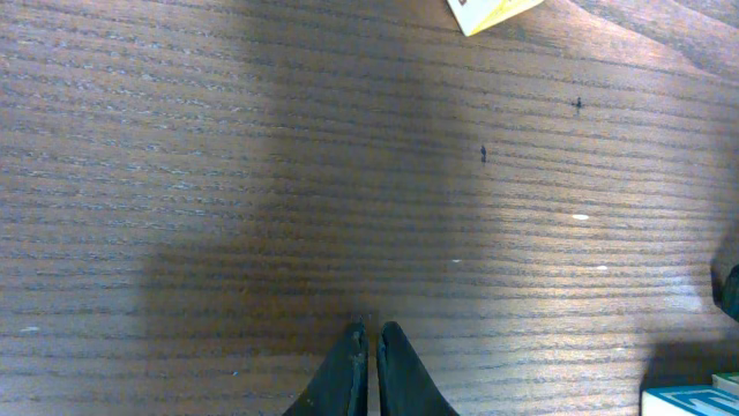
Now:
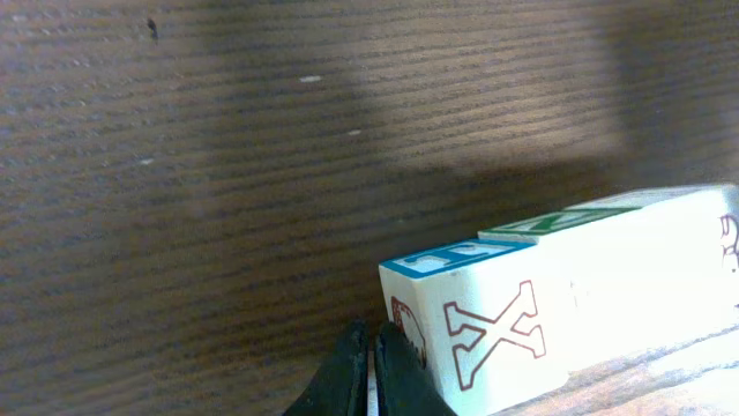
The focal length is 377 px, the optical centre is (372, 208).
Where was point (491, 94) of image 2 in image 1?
[704, 254]
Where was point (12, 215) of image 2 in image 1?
[358, 285]
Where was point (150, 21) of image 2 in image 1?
[483, 147]
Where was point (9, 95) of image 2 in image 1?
[379, 188]
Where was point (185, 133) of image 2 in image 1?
[487, 243]
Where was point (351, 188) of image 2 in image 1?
[590, 314]
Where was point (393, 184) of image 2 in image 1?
[620, 316]
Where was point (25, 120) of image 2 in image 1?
[385, 210]
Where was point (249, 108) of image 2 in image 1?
[535, 232]
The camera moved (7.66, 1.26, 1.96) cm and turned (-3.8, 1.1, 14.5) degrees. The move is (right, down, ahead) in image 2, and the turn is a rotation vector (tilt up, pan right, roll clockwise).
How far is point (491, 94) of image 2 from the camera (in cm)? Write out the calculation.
Match in image 1: (704, 254)
Lens distortion: small
With the camera's turn undone = (704, 254) rotated by (3.8, -1.1, -14.5) degrees = (690, 146)
Shift in x = 690 - 491 = 199 px
Pixels from centre = 690 - 372 = 318 px
Depth = (focal length · move right - pixels from centre · move ahead) / shift = (377 · 7.66 - 318 · 1.96) / 199 = (2887.82 - 623.28) / 199 = 2264.54 / 199 = 11.4 cm
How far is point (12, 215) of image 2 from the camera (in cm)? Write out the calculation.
Match in image 1: (358, 285)
Lens distortion: small
With the camera's turn undone = (358, 285) rotated by (3.8, -1.1, -14.5) degrees = (367, 261)
Shift in x = 367 - 12 = 355 px
Pixels from centre = 367 - 372 = -5 px
Depth = (focal length · move right - pixels from centre · move ahead) / shift = (377 · 7.66 - (-5) · 1.96) / 355 = (2887.82 - (-9.8)) / 355 = 2897.62 / 355 = 8.2 cm
